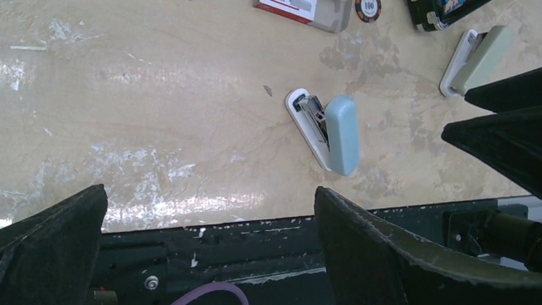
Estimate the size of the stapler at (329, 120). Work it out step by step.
Actual span ≈ 9.0 cm
Endpoints: (315, 96), (356, 166)
Span in pixels = √((356 − 315)² + (166 − 96)²) = 81 px
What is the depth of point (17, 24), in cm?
28.5
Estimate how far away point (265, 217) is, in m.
0.39
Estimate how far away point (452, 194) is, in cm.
52.5
